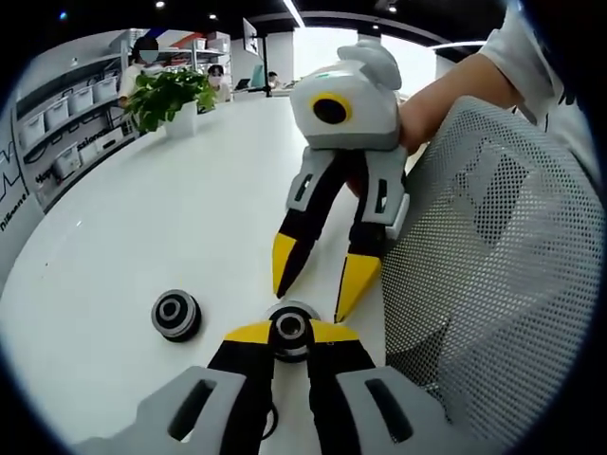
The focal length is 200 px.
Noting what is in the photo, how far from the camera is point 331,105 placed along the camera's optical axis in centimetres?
11.2

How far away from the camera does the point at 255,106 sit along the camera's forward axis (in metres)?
0.991

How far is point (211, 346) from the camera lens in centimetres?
12.4

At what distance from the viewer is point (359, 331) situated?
135 mm

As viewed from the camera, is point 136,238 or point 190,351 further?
point 136,238

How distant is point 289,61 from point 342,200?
5.605 m

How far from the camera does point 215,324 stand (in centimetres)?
13.8

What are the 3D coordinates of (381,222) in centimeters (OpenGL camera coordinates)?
(5.3, 0.5, -12.2)

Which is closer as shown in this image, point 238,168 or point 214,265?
point 214,265

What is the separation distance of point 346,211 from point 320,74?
166mm

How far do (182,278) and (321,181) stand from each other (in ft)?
0.519

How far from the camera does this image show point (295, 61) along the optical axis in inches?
149.49

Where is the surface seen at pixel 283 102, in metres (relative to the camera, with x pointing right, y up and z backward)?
(-0.100, 0.786, -1.056)

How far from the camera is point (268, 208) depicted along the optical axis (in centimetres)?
24.8

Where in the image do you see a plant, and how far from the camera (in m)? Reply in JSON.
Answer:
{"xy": [169, 96], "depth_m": 0.463}

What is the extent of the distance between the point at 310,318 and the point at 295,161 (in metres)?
0.290

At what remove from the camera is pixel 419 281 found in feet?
0.518

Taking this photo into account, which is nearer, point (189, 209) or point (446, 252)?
point (446, 252)
